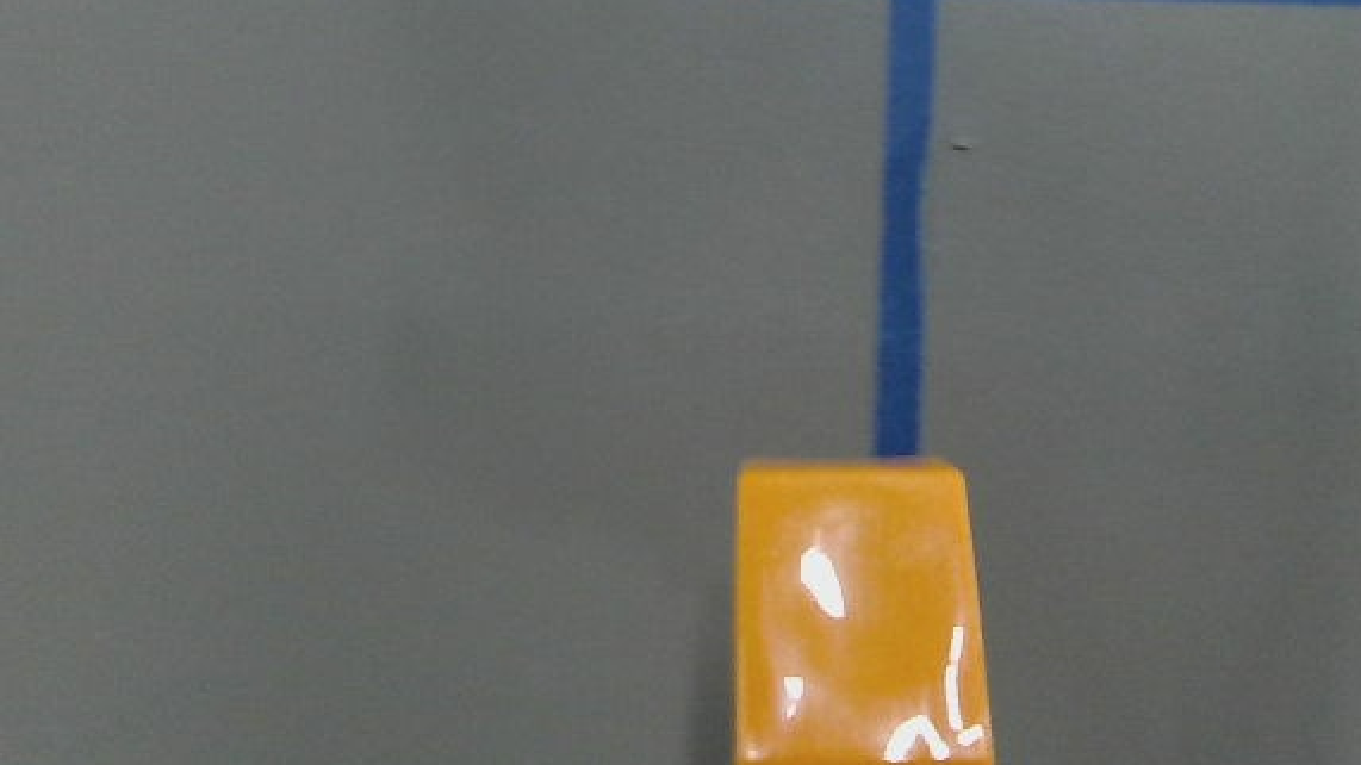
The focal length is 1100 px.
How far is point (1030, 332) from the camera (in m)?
0.229
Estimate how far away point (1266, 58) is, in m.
0.230
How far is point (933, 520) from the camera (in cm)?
15.7
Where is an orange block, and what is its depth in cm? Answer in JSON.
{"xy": [861, 651], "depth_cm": 14.8}
